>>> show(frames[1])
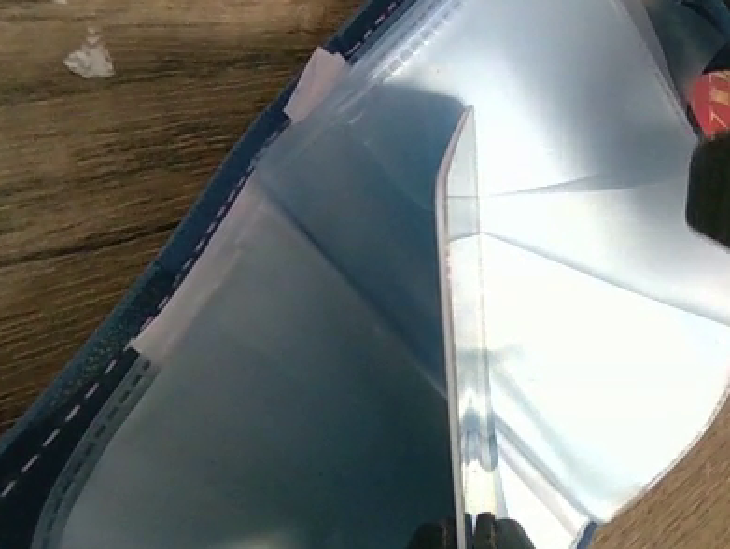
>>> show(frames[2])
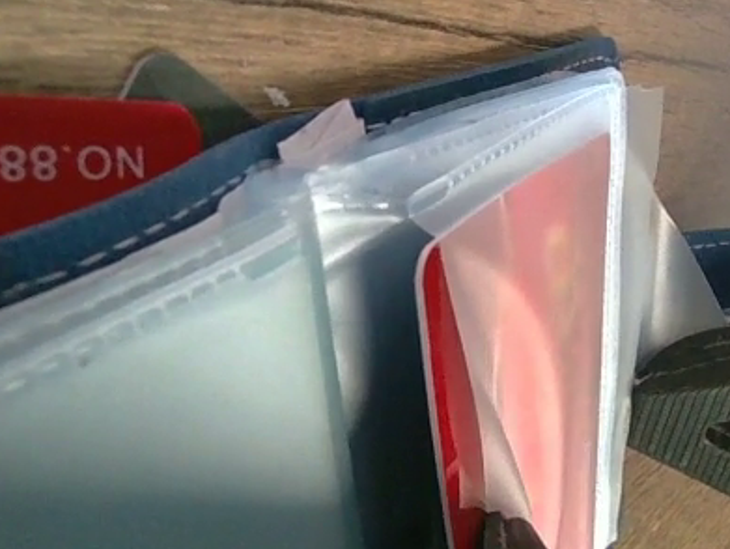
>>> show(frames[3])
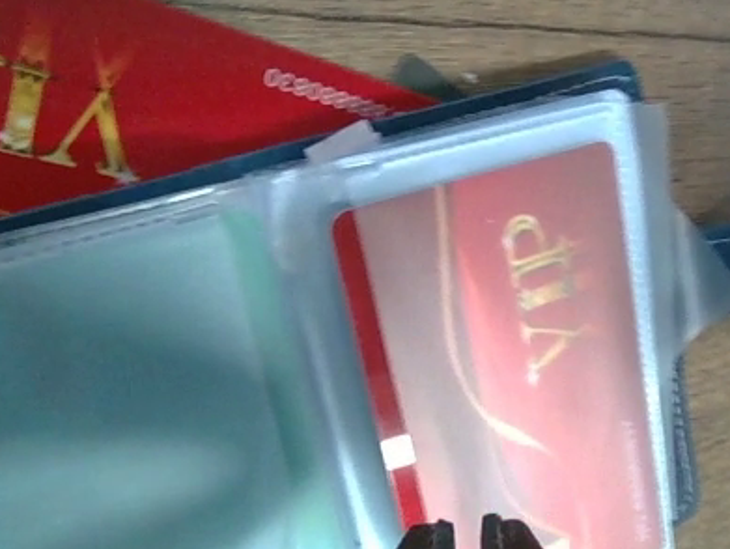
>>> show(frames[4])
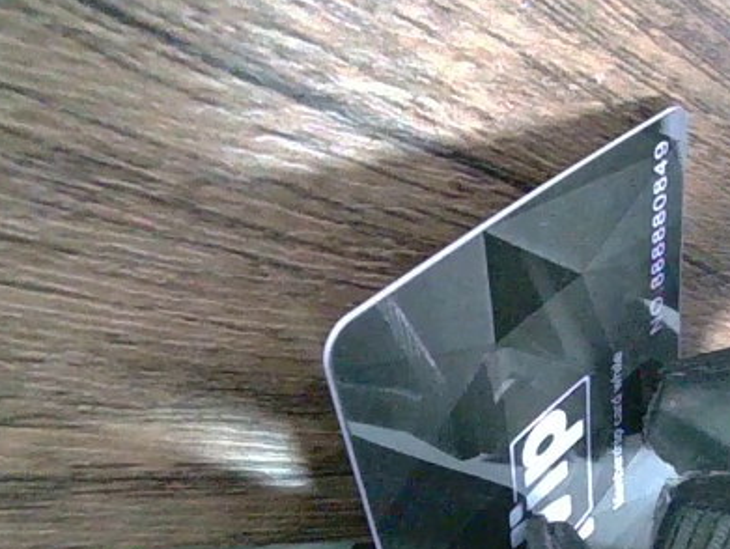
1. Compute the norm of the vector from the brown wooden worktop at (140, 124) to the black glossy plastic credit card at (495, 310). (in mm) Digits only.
35
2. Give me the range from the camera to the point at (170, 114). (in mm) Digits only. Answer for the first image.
99
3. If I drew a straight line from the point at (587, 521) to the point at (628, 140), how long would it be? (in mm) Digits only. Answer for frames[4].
53
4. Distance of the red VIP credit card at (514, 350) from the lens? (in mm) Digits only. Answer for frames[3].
120
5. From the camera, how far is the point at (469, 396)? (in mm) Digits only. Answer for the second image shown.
81
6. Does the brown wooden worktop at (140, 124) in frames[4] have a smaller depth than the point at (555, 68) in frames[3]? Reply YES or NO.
YES
